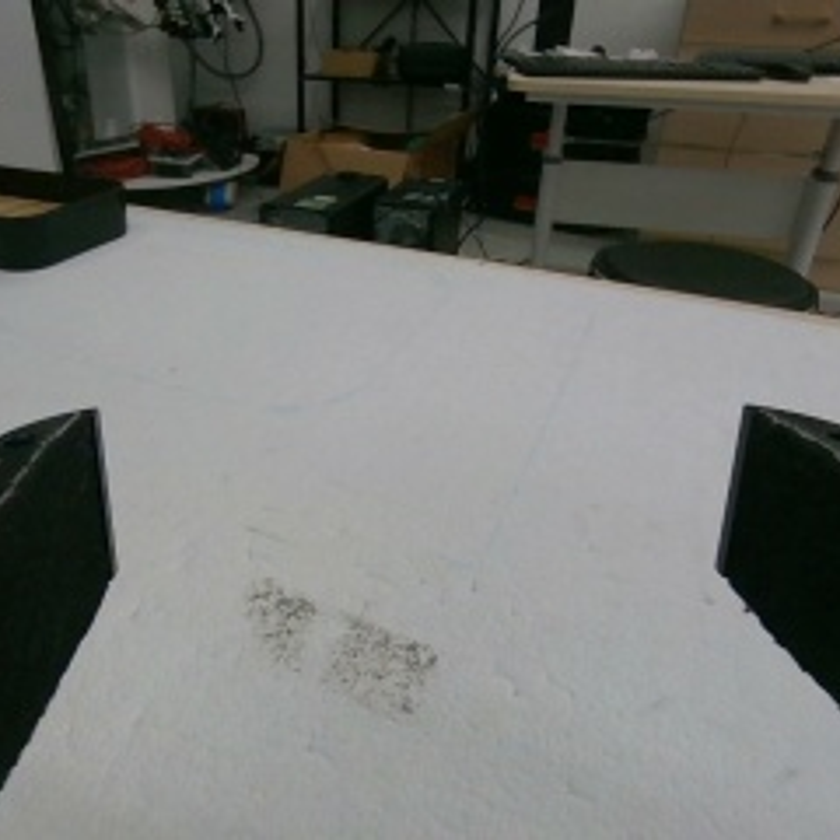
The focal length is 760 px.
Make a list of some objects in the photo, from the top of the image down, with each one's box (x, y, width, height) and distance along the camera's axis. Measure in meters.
cardboard box: [318, 49, 64, 28]; 2.884 m
black keyboard: [504, 52, 259, 28]; 1.407 m
cardboard box: [280, 112, 192, 80]; 2.678 m
black round stool: [592, 242, 227, 70]; 1.106 m

